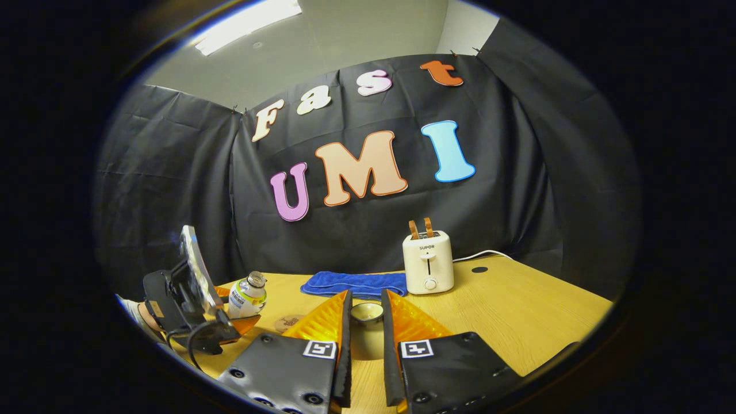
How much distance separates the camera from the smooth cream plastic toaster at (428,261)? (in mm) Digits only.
417
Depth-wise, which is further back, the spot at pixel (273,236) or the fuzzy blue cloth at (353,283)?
spot at pixel (273,236)
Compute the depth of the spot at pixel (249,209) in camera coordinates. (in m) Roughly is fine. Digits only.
0.94
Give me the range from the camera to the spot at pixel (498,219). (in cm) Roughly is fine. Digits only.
56
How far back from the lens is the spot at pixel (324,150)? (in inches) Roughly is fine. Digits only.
34
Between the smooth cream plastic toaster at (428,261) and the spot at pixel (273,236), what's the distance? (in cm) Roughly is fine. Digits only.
81
